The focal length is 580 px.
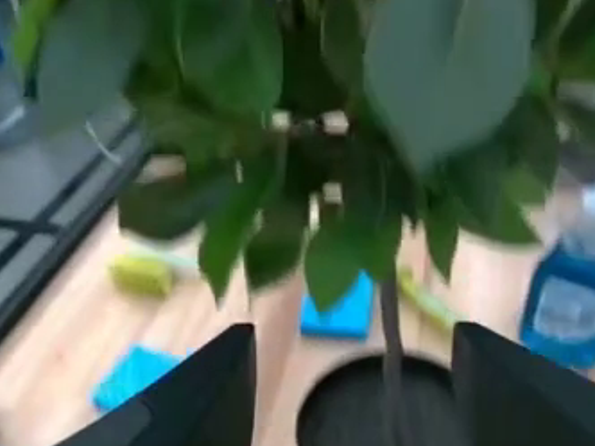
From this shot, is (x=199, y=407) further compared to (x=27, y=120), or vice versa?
(x=27, y=120)

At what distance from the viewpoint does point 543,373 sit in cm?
7.9

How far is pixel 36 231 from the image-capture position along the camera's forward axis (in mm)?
2165

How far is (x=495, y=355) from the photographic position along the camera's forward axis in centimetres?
8.6

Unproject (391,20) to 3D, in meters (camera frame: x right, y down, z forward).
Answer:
(0.018, -0.039, 0.113)

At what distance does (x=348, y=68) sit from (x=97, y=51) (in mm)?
55

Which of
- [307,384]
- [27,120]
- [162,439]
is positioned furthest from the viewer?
[27,120]

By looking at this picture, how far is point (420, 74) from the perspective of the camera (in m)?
0.114

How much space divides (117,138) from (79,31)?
272.6 cm

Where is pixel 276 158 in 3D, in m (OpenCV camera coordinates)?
(-0.006, -0.018, 0.161)

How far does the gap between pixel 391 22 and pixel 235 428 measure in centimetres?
7.9

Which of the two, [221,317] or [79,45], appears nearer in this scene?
[79,45]

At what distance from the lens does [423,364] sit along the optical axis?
385 mm

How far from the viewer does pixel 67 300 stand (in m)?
0.596

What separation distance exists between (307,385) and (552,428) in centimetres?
43.7

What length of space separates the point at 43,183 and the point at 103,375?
213.8 cm

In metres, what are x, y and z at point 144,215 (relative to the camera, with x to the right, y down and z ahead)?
(-0.046, -0.002, 0.174)

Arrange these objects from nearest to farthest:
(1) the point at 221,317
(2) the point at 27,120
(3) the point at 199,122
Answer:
(3) the point at 199,122 < (1) the point at 221,317 < (2) the point at 27,120

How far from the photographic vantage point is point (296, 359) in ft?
1.688

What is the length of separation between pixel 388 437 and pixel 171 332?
0.869 ft

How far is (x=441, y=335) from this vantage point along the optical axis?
0.522 metres

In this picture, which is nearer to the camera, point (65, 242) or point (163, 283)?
point (163, 283)

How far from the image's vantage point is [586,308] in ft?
1.477
